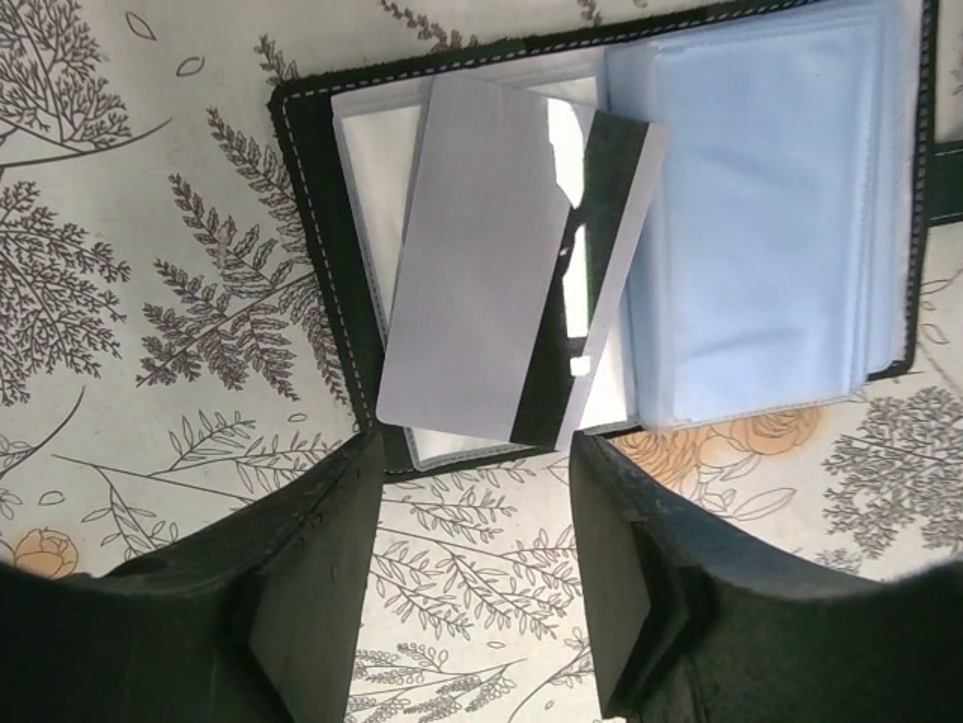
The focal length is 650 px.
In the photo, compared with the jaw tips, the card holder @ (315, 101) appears higher.
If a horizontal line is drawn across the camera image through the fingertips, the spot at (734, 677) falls below it.
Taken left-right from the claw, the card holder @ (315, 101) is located 3.6 cm left.
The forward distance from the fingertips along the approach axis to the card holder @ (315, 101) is 5.5 cm.
